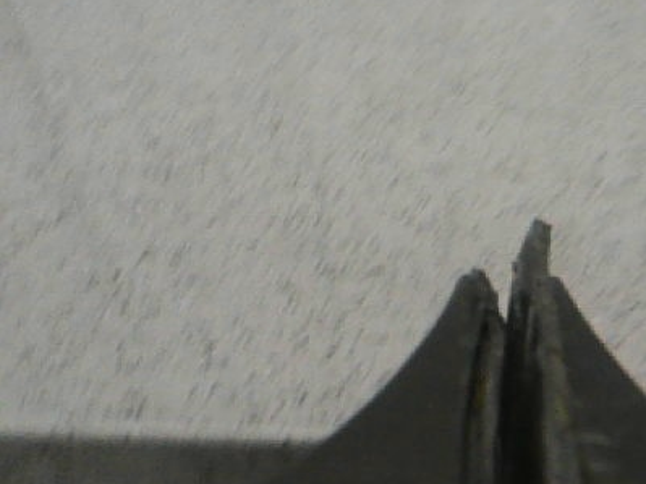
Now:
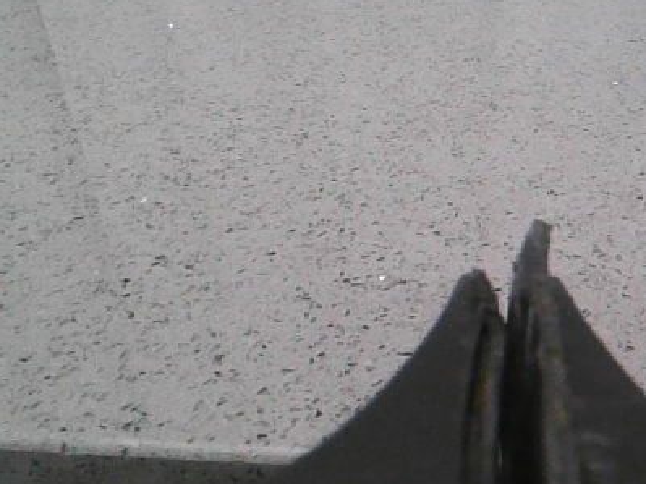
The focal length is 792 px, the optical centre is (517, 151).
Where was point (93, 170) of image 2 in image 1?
[74, 165]
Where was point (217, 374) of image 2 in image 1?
[209, 361]
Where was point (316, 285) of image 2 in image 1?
[297, 274]
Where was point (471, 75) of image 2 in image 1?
[439, 56]
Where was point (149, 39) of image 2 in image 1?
[119, 22]
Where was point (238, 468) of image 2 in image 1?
[233, 447]
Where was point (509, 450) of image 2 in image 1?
on the gripper
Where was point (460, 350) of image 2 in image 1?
on the gripper
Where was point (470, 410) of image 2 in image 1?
on the gripper
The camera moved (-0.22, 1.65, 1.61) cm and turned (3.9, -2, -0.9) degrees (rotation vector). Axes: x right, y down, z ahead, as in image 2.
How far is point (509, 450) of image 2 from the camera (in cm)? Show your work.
Match in image 1: it moves with the camera, so can't triangulate
Depth by eye ≈ 9.4 cm
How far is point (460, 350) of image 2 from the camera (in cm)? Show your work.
Match in image 1: it moves with the camera, so can't triangulate
Depth by eye ≈ 8.9 cm
